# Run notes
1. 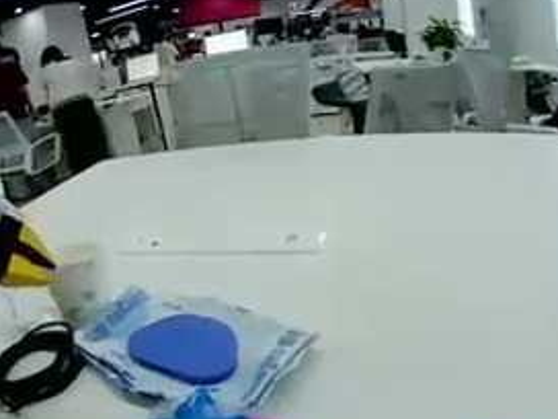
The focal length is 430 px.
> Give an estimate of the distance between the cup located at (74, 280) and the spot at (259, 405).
Around 8.8 inches
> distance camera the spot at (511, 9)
Around 145.0 inches
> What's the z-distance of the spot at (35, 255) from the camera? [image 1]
Around 13.5 inches
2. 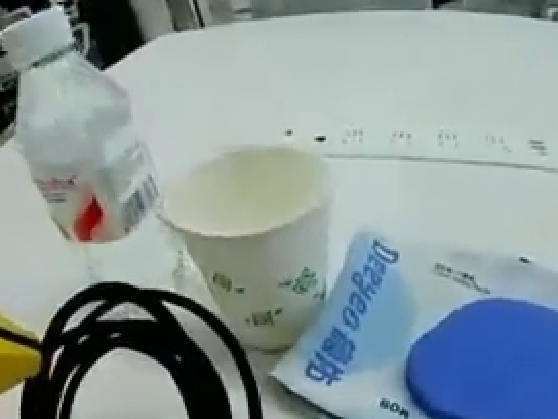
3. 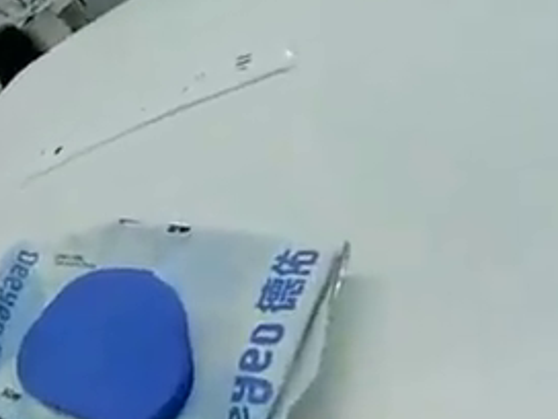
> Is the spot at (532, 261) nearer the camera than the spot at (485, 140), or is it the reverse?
The spot at (532, 261)
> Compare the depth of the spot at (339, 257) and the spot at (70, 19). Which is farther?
The spot at (70, 19)
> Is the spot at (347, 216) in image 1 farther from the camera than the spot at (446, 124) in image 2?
Yep
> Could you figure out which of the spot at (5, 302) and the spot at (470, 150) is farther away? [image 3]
The spot at (5, 302)
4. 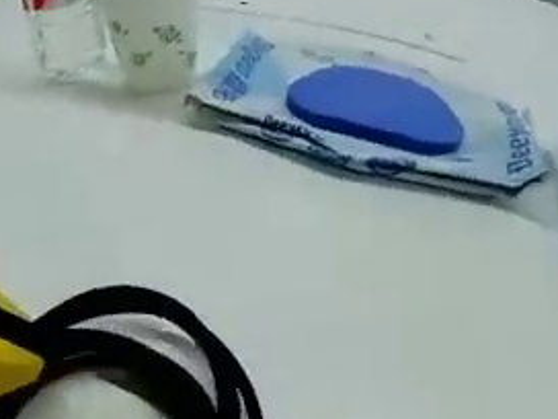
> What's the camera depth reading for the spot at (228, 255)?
Around 7.5 inches
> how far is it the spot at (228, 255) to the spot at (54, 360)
Around 3.5 inches
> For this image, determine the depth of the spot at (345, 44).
Around 15.1 inches
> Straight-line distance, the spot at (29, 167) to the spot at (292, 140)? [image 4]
Around 6.3 inches
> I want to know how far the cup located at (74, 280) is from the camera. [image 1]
Around 15.4 inches
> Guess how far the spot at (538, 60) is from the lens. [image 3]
Around 8.3 inches
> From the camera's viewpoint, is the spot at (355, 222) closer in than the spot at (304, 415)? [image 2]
Nope
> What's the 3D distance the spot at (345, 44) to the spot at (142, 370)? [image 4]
Around 13.4 inches
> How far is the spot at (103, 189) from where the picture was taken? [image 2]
Around 8.6 inches
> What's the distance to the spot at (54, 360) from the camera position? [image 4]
Around 5.5 inches
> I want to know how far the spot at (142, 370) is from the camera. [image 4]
Around 5.5 inches
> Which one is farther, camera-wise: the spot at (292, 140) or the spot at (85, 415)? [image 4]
The spot at (292, 140)
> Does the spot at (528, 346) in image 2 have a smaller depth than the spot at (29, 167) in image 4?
Yep
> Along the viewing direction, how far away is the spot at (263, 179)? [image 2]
Around 8.5 inches
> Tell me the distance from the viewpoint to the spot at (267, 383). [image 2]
Around 8.5 inches
